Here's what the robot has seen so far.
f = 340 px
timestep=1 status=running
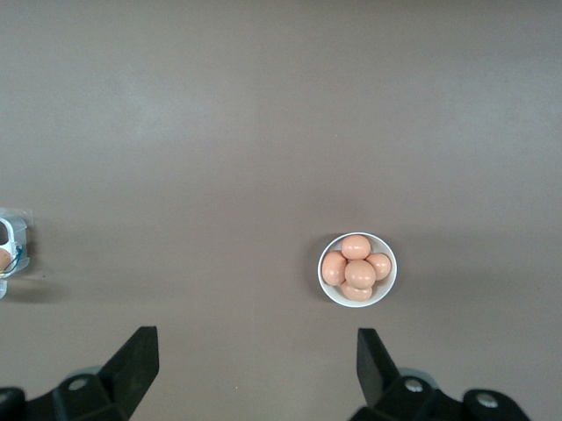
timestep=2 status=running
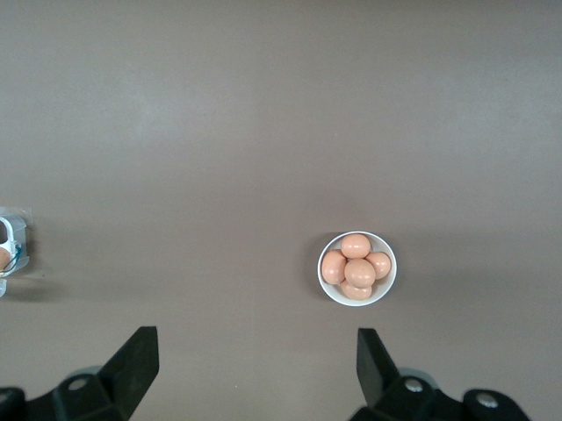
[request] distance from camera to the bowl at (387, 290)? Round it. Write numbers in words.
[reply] fifty-two centimetres
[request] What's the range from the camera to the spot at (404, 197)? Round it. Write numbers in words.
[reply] fifty-four centimetres
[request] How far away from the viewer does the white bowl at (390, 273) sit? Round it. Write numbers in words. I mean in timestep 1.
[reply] fifty-two centimetres
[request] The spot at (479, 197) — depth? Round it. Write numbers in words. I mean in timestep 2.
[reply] fifty-three centimetres
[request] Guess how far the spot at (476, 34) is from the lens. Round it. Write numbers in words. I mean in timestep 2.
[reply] fifty centimetres
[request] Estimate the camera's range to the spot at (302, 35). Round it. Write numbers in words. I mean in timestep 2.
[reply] fifty centimetres
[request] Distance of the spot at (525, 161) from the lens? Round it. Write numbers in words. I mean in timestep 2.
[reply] fifty-two centimetres
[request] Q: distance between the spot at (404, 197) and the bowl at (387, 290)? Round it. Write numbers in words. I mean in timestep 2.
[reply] fifteen centimetres
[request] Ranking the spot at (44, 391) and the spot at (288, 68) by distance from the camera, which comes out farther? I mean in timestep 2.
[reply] the spot at (44, 391)
